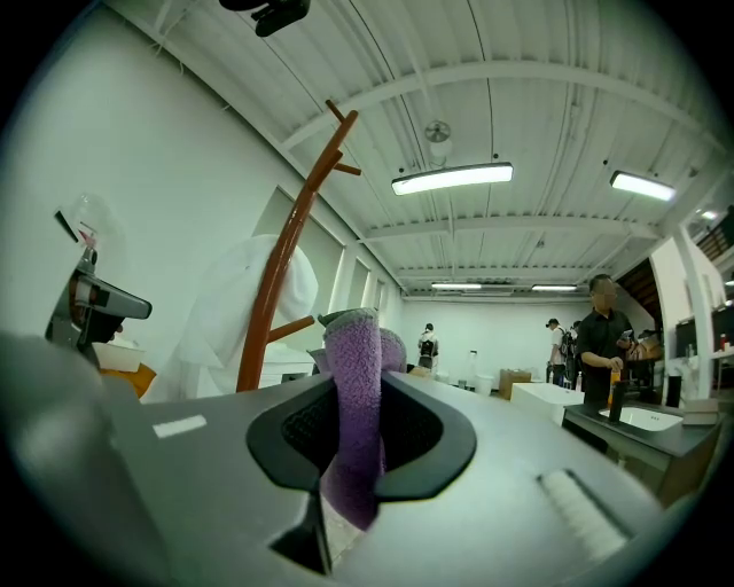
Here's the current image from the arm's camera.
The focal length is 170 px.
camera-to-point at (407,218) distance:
2.5 m
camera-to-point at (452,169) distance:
1.3 m
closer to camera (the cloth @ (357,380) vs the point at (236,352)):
The cloth @ (357,380)
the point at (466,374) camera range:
3.7 m
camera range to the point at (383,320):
4.0 m
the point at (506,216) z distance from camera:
1.9 m
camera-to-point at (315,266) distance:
2.4 m
